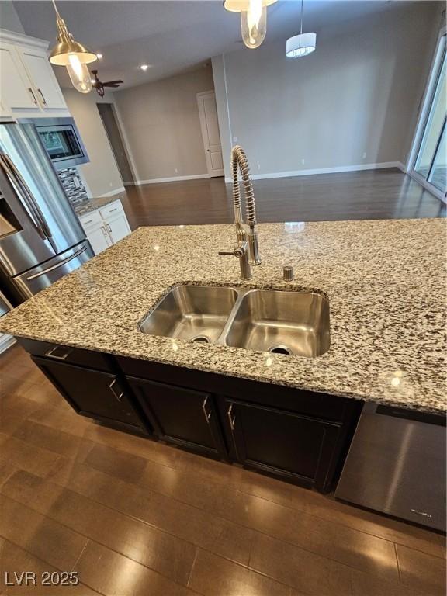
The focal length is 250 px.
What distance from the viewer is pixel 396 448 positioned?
789 mm

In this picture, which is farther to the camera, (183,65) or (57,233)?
(183,65)

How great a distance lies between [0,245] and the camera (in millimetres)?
1978

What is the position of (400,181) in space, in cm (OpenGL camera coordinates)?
(385, 254, -552)

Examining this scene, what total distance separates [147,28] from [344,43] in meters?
4.55

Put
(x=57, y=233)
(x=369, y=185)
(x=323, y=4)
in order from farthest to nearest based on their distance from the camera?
(x=369, y=185)
(x=323, y=4)
(x=57, y=233)

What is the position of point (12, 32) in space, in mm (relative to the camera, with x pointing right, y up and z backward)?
(-1781, 2232, -2141)

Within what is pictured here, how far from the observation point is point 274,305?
3.80 ft

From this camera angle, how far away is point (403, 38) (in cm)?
538

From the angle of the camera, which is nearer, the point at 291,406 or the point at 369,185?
the point at 291,406

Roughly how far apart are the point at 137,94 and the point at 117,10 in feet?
19.3

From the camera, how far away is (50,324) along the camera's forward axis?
1042 millimetres

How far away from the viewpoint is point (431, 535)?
3.50 feet

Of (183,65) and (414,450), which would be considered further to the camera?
(183,65)

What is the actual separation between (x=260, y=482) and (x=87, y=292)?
1281mm

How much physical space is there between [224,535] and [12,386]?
6.30ft

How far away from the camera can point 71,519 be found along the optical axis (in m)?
1.25

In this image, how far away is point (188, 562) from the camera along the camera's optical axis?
1076mm

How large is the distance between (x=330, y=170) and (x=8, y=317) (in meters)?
7.85

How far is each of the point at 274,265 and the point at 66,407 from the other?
1.75m

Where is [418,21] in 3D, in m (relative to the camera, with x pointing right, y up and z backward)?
(3.99, 5.66, -5.20)

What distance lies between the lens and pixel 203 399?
0.97 metres

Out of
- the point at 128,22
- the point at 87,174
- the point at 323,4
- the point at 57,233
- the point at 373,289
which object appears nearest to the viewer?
the point at 373,289
